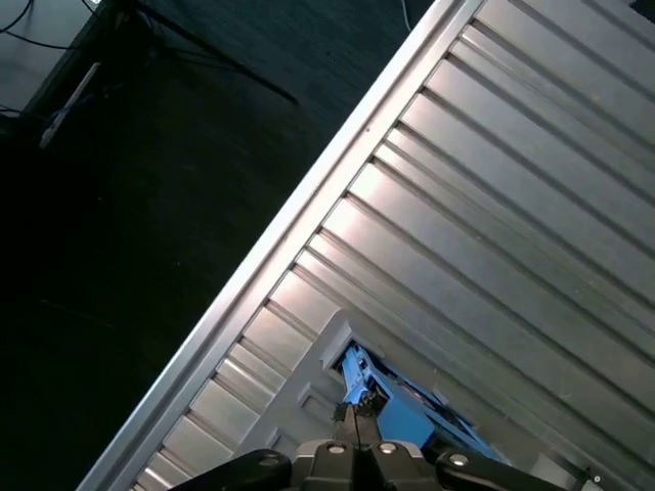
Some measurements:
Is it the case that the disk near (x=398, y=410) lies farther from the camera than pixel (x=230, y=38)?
Nope
